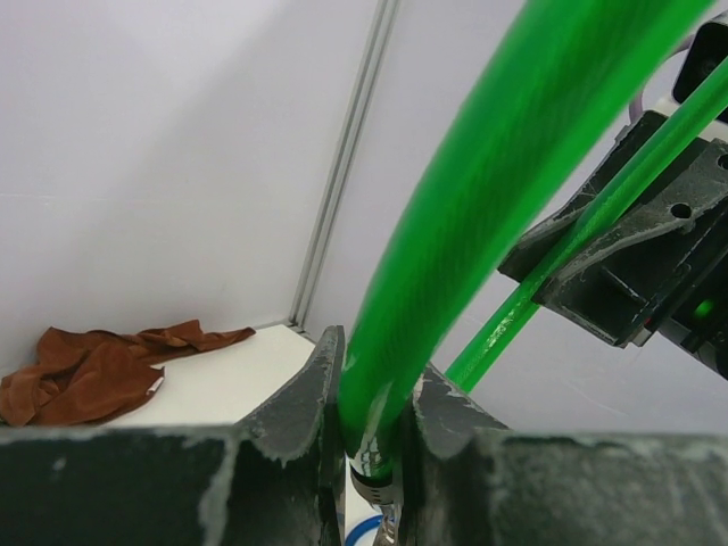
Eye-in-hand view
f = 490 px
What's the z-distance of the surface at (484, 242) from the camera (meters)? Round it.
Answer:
Approx. 0.07 meters
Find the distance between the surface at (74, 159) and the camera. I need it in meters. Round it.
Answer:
Approx. 0.60 meters
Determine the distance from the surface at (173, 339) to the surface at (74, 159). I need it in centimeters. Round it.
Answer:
Approx. 29 centimeters
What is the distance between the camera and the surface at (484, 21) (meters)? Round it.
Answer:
Approx. 0.81 meters
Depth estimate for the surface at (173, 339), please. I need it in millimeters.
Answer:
Approx. 761 millimeters
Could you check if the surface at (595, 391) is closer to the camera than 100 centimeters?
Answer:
Yes
